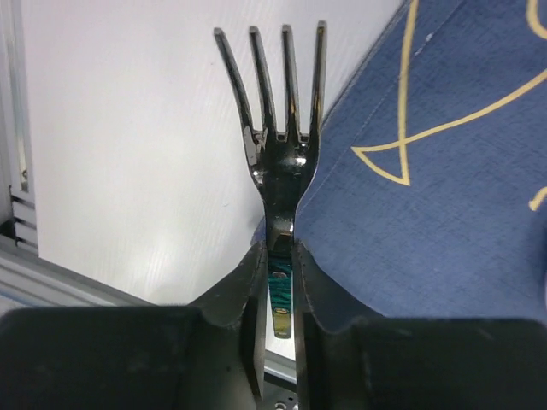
Input: Can you measure pixel (398,130) to the cloth at (427,214)?
Output: 6.8 cm
Input: At which pixel can you see a fork, and how far away, in centimeters?
Output: (282,154), 12.3 cm
